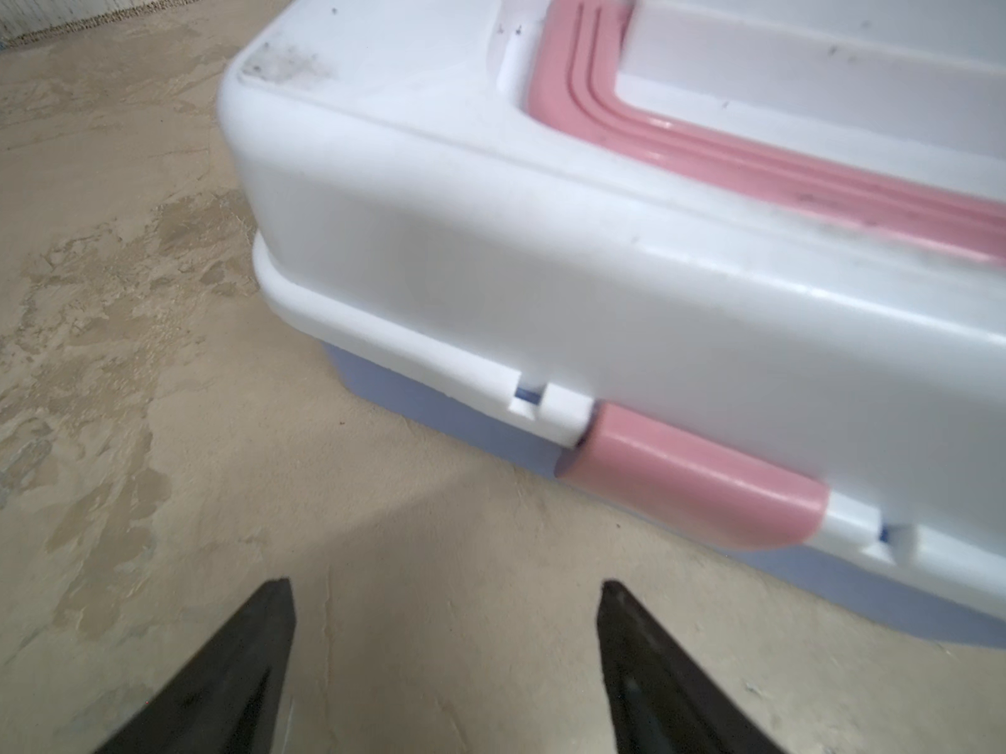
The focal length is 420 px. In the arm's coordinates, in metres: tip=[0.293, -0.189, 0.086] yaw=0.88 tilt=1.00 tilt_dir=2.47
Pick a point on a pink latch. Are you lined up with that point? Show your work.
Pink latch: at (727, 498)
Spot straight below the gripper: (444, 616)
Gap right in the picture ≈ 0.063 m
Gap up in the picture ≈ 0.018 m
Picture right, in the arm's axes = (cos(yaw), sin(yaw)) = (cos(0.88), sin(0.88)) = (0.637, 0.771)
Picture up, in the arm's axes = (-sin(yaw), cos(yaw)) = (-0.771, 0.637)
Move = gap right · picture right + gap up · picture up = 0.063 · (0.637, 0.771) + 0.018 · (-0.771, 0.637) = (0.026, 0.060) m
Target = tip + move = (0.293, -0.189) + (0.026, 0.060) = (0.319, -0.129) m
Length of the move = √(0.026² + 0.060²) = 0.065 m
Lined up (within 0.02 m)? 0.065 ≥ 0.02, so no
